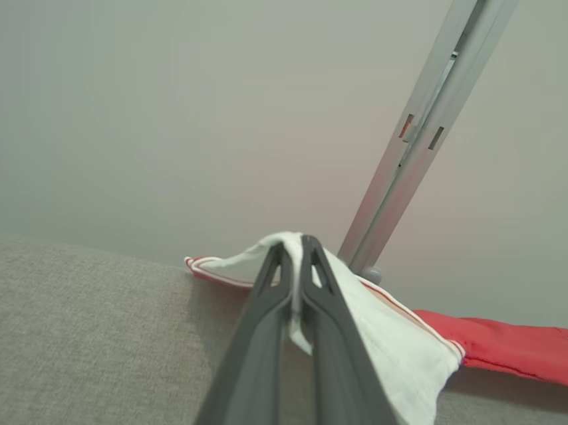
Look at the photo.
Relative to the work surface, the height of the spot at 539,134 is 191 millimetres.
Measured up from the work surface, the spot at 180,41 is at 154 millimetres.
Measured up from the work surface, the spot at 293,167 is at 35 millimetres.
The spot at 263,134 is 71 millimetres above the work surface.
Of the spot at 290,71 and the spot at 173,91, the spot at 173,91 is lower.
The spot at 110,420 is 0 millimetres above the work surface.
